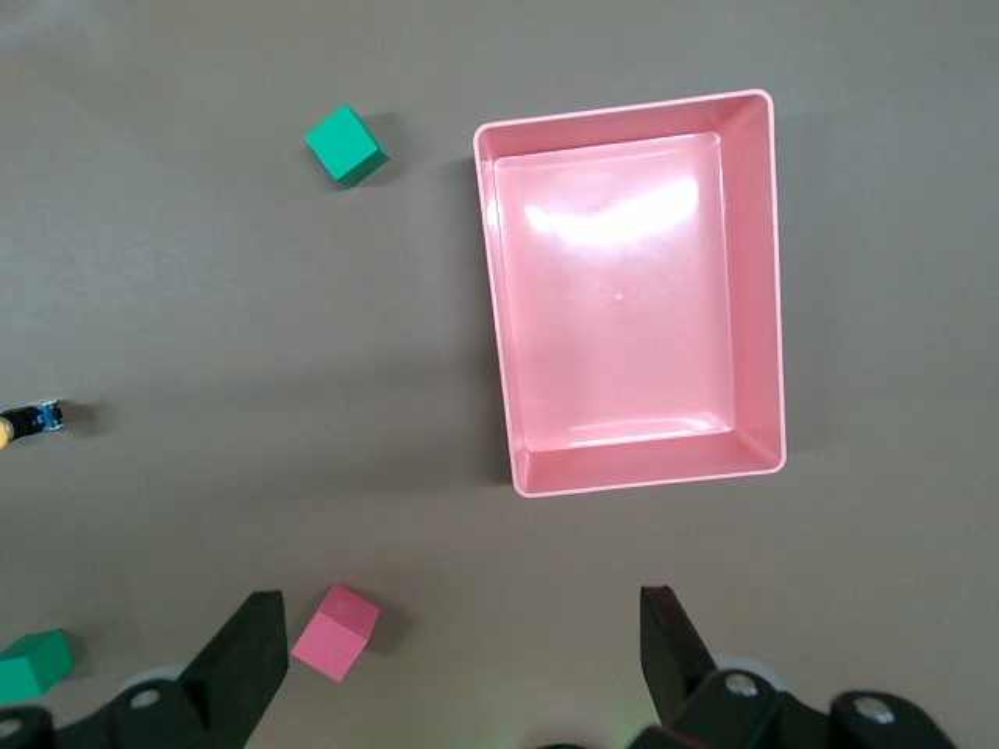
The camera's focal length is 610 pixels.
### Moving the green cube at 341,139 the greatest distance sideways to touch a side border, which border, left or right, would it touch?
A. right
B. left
A. right

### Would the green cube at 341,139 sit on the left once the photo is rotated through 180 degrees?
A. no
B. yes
A. no

